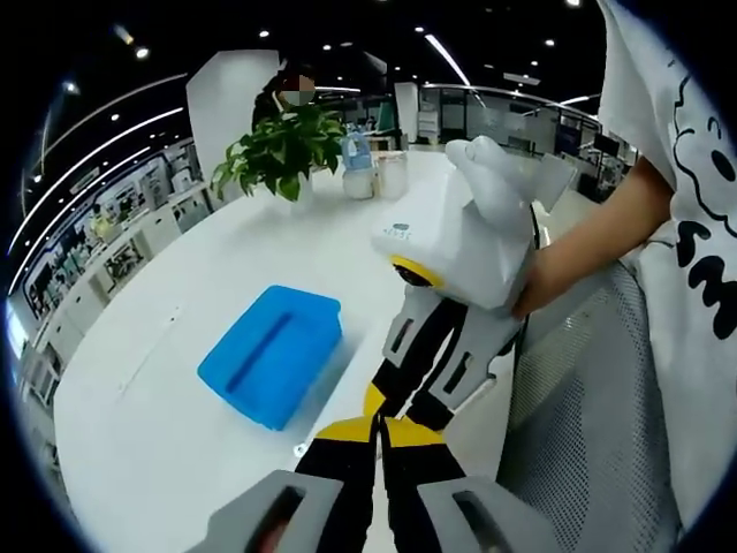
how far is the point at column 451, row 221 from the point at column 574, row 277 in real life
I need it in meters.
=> 0.121 m
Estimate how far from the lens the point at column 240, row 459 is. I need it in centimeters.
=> 19.1 cm
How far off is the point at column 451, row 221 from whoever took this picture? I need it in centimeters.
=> 9.6 cm
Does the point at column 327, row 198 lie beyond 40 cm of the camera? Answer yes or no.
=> Yes
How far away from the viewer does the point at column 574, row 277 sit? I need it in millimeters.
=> 138 mm
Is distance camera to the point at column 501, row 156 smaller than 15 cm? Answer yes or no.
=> Yes
